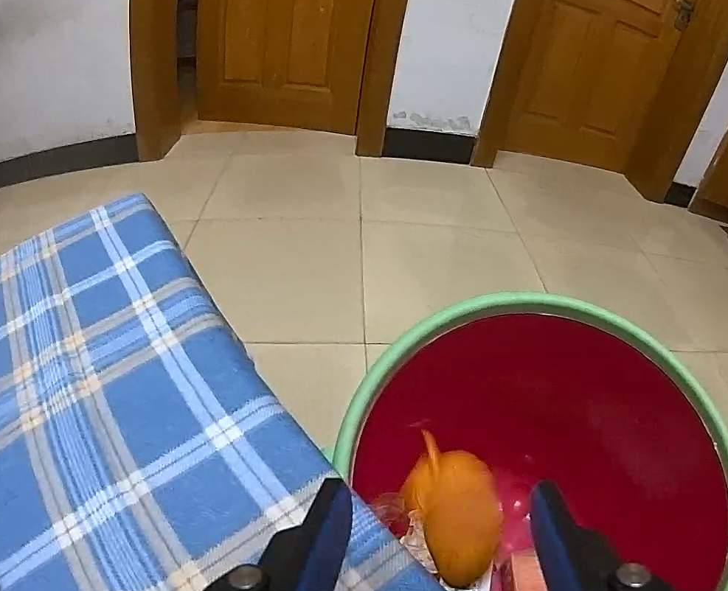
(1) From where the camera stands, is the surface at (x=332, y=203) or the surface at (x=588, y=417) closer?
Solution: The surface at (x=588, y=417).
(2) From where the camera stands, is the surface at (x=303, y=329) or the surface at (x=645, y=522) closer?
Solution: The surface at (x=645, y=522).
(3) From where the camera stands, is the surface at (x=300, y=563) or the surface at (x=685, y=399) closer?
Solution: The surface at (x=300, y=563).
